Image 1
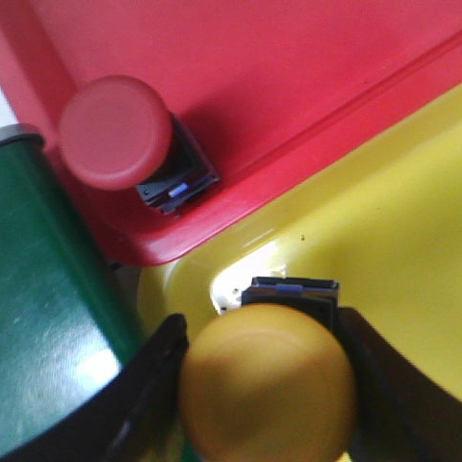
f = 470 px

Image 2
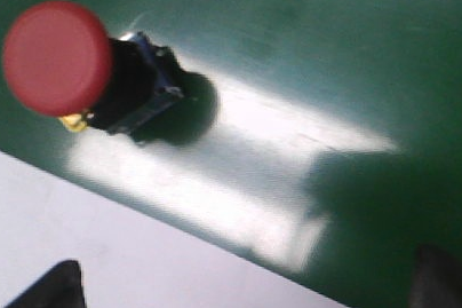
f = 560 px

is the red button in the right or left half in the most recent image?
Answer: left
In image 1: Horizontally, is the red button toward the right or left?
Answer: left
